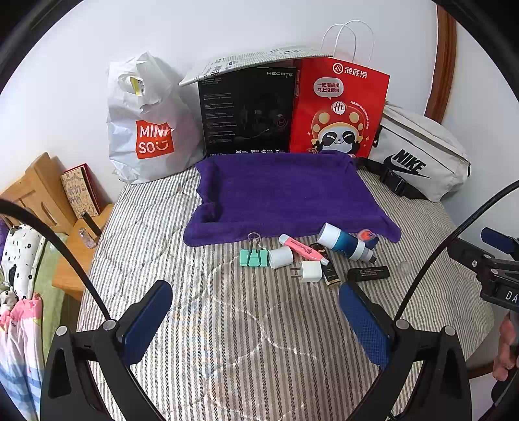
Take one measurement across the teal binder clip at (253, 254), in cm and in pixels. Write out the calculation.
Actual size ≈ 5.5 cm
Edges: (253, 232), (253, 267)
Size in pixels = 267 − 232 = 35 px
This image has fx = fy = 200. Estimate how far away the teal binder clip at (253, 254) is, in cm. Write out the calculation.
Distance from the camera = focal length × actual size ÷ size in pixels = 200 × 5.5 ÷ 35 = 31.4 cm
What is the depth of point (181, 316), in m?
0.25
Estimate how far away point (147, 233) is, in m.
0.34
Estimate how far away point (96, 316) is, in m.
0.23
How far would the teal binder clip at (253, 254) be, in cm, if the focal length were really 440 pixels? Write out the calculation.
Distance from the camera = focal length × actual size ÷ size in pixels = 440 × 5.5 ÷ 35 = 69.1 cm
